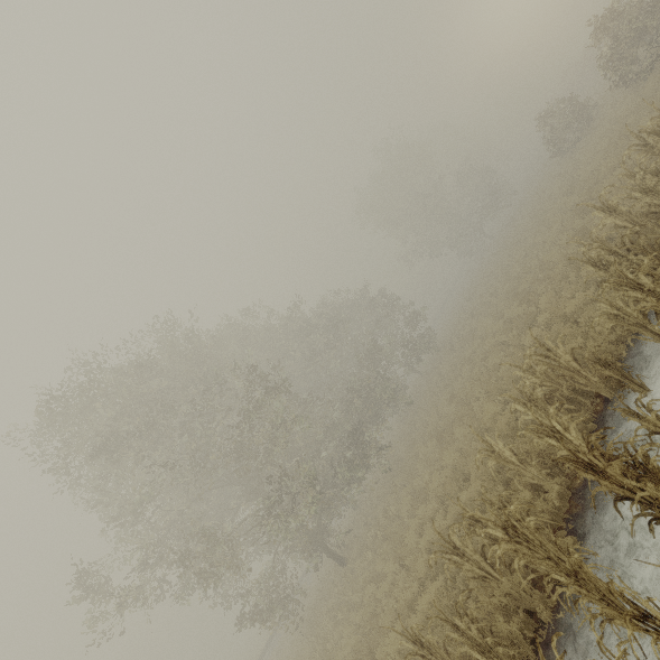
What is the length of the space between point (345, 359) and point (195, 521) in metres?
16.4

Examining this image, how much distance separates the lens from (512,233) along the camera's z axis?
99.5 ft

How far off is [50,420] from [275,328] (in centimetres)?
1522

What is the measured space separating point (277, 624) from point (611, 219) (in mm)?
21269

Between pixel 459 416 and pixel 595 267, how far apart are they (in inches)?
323

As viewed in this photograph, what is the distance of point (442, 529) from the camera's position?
30.3ft

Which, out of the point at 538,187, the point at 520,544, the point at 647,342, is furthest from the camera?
the point at 538,187

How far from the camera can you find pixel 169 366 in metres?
22.1

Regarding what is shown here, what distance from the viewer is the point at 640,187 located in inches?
310

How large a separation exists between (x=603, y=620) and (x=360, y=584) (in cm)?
1168

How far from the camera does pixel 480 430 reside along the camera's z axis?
36.8 ft

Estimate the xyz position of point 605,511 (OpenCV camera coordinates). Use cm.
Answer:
(434, 286, 576)

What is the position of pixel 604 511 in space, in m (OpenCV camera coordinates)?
(4.34, 2.87, 5.78)

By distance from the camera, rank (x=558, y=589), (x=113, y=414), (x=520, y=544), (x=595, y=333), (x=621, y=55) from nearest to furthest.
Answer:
(x=558, y=589)
(x=520, y=544)
(x=595, y=333)
(x=113, y=414)
(x=621, y=55)

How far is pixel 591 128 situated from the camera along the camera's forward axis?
23.7 m

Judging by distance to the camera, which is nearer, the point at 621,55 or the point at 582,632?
the point at 582,632

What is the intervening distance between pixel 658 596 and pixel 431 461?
34.8 ft

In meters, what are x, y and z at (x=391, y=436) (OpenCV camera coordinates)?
(5.31, 9.21, 31.21)

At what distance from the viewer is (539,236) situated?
19.0 m

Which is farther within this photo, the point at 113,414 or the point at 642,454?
the point at 113,414

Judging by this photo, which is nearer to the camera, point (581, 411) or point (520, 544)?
point (520, 544)

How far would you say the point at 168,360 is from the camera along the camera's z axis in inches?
754
